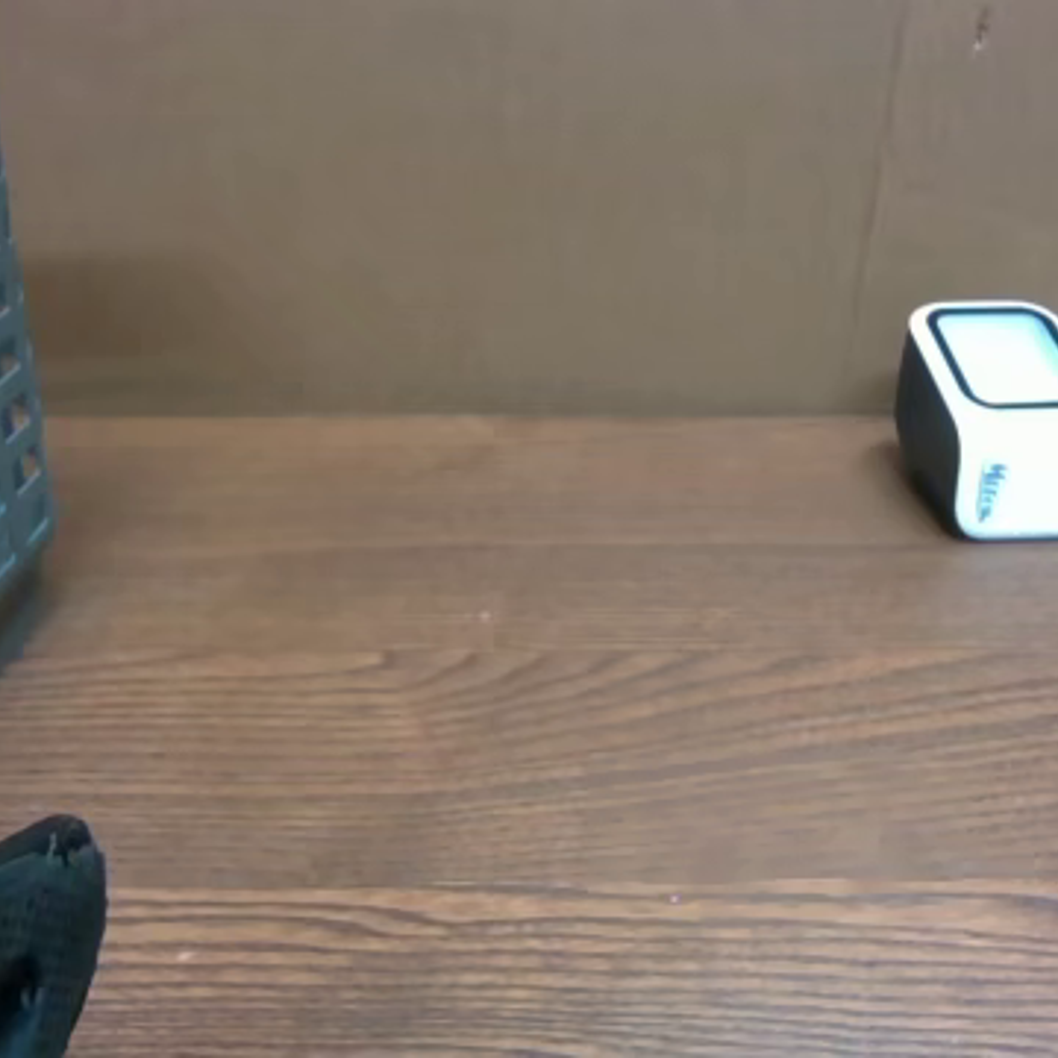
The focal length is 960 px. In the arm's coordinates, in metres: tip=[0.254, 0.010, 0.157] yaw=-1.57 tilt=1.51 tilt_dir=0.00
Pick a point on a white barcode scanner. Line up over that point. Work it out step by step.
White barcode scanner: pixel (1009, 415)
Spot straight below the gripper: below the picture
Offset right in the picture ≈ 0.203 m
Offset up in the picture ≈ 0.357 m
Picture right, in the arm's axes = (cos(yaw), sin(yaw)) = (cos(-1.57), sin(-1.57)) = (0.001, -1.000)
Picture up, in the arm's axes = (-sin(yaw), cos(yaw)) = (1.000, 0.001)
Move = offset right × picture right + offset up × picture up = 0.203 × (0.001, -1.000) + 0.357 × (1.000, 0.001) = (0.357, -0.203) m
Target = tip + move = (0.254, 0.010) + (0.357, -0.203) = (0.611, -0.193) m
Distance to move = √(0.357² + (-0.203)²) = 0.411 m
Lined up already (within 0.02 m)? 0.411 ≥ 0.02, so no
